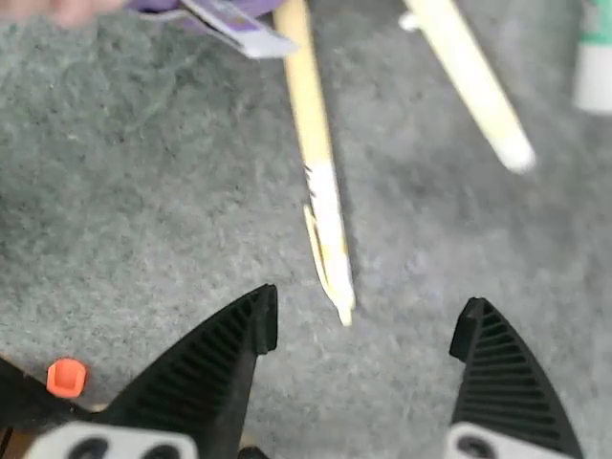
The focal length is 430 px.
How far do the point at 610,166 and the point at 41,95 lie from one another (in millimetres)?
230

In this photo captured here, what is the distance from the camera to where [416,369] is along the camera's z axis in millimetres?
232

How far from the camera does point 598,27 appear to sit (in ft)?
0.49

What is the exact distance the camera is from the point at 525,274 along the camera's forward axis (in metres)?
0.20

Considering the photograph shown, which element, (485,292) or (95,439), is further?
(485,292)

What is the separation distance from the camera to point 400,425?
25.1cm

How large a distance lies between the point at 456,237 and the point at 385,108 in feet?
0.22

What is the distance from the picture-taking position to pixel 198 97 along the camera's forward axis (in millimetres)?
173

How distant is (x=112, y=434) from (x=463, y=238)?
0.16m

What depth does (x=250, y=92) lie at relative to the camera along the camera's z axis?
6.72 inches

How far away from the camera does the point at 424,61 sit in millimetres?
161

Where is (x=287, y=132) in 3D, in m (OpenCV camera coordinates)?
(-0.005, -0.038, 0.177)

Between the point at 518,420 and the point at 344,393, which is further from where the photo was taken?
the point at 344,393

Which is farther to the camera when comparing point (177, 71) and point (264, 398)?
point (264, 398)

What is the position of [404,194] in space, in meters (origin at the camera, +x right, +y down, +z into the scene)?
(0.044, -0.013, 0.183)

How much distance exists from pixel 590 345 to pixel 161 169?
0.22m

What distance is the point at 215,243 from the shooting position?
200mm

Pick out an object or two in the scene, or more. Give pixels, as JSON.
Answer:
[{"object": "patterned pencil", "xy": [320, 191]}]
